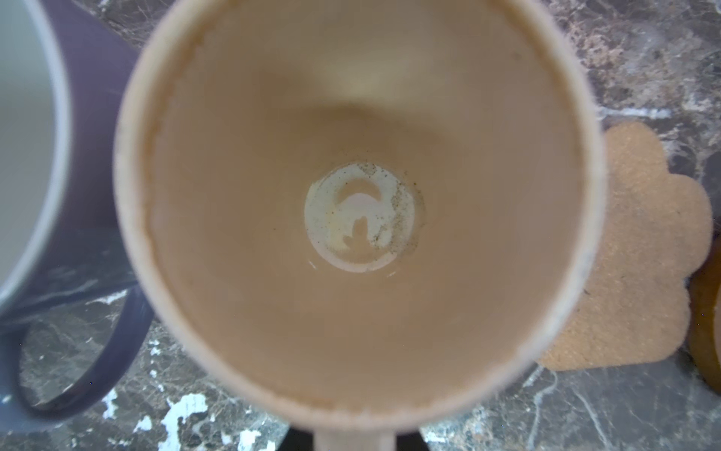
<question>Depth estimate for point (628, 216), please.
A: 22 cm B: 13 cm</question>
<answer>B: 13 cm</answer>
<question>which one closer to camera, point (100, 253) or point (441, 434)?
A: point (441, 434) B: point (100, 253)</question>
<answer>B: point (100, 253)</answer>
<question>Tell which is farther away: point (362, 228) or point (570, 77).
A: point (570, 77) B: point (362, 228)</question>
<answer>B: point (362, 228)</answer>
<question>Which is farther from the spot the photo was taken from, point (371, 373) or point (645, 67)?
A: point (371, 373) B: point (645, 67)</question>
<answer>B: point (645, 67)</answer>
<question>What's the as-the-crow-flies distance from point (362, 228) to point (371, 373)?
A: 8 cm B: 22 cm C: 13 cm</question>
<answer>A: 8 cm</answer>
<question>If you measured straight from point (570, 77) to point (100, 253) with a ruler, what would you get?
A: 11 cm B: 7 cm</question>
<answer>A: 11 cm</answer>
